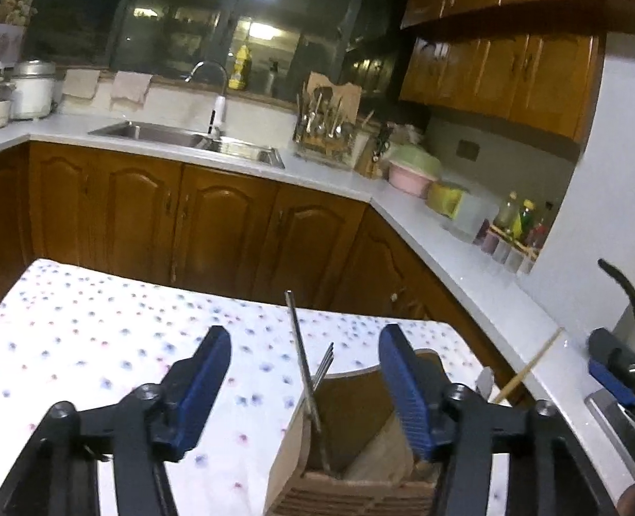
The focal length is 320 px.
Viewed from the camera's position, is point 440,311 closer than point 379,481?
No

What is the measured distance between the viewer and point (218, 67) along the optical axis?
130.5 centimetres

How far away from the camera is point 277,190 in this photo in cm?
112.0

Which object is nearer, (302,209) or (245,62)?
(302,209)

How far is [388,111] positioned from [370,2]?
27.52 inches

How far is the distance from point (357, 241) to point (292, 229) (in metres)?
0.26

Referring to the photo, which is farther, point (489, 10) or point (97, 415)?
point (489, 10)

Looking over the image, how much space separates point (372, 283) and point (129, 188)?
93.6 centimetres

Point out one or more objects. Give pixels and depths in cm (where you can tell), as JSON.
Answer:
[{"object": "slim metal fork", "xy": [323, 364]}, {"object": "wooden holder", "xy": [348, 468], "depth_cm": 23.6}]

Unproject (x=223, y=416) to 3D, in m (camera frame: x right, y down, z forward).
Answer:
(-0.096, 0.166, 0.293)

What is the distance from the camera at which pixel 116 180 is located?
964mm

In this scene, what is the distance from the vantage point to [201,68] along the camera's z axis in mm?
1288

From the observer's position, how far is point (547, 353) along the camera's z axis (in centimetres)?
50.2

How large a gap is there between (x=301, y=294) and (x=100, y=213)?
898 millimetres

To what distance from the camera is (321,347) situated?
44.3cm

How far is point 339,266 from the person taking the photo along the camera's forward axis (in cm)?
132.7

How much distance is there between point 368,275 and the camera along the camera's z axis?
1122 millimetres

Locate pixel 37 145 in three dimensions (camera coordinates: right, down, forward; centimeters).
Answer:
(-106.4, -42.4, 80.1)
